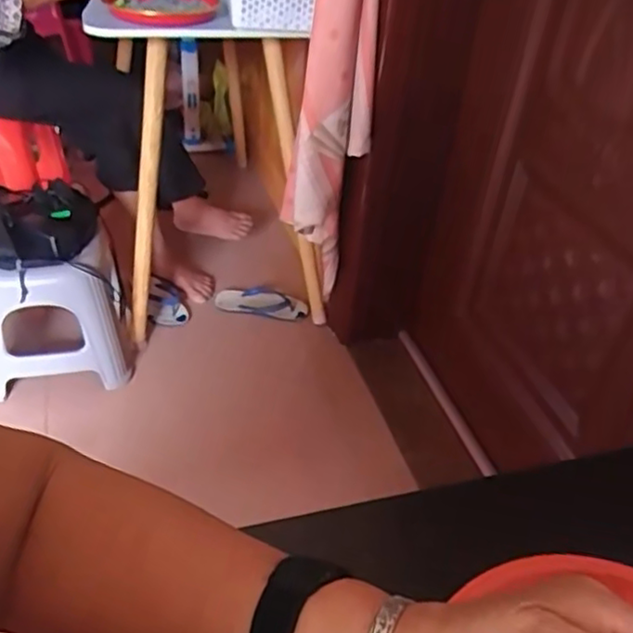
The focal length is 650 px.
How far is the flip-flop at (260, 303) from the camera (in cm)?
175.2
